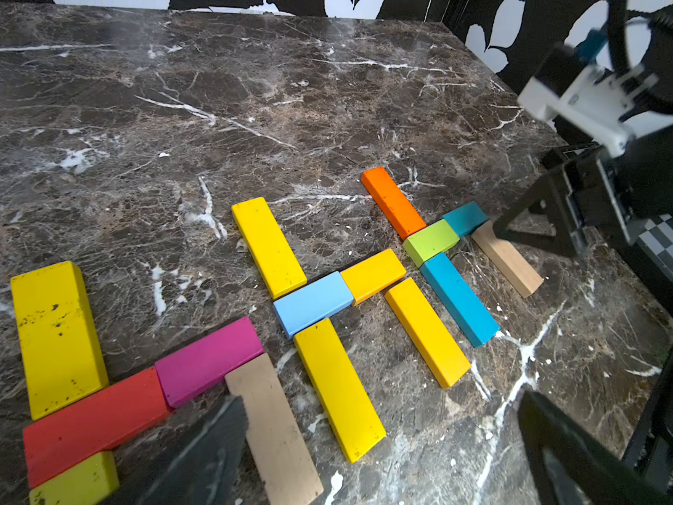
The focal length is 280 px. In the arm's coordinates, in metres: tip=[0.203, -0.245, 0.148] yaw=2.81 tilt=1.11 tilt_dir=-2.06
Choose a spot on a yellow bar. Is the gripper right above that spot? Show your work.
Yellow bar: at (337, 388)
Spot straight below the gripper: (321, 433)
Error right in the picture ≈ 0.007 m
Error up in the picture ≈ 0.027 m
Picture right, in the arm's axes = (cos(yaw), sin(yaw)) = (cos(2.81), sin(2.81)) = (-0.946, 0.326)
Picture up, in the arm's axes = (-sin(yaw), cos(yaw)) = (-0.326, -0.946)
Move = error right × picture right + error up × picture up = 0.007 × (-0.946, 0.326) + 0.027 × (-0.326, -0.946) = (-0.015, -0.023) m
Goal = tip + move = (0.203, -0.245) + (-0.015, -0.023) = (0.188, -0.268) m
Distance to move = √((-0.015)² + (-0.023)²) = 0.027 m
Lined up (within 0.02 m)? 0.027 ≥ 0.02, so no
